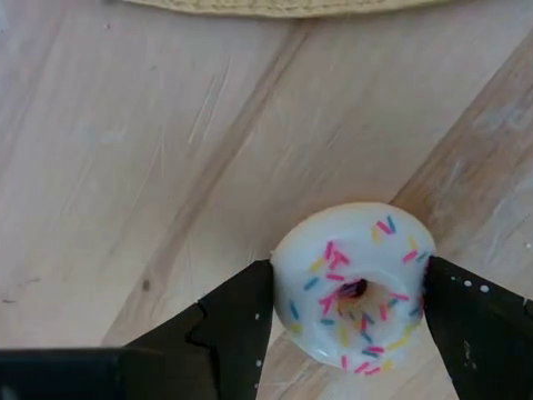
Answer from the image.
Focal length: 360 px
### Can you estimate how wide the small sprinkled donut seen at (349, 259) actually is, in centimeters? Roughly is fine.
Roughly 4 cm

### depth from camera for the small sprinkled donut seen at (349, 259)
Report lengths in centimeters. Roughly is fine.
Roughly 9 cm

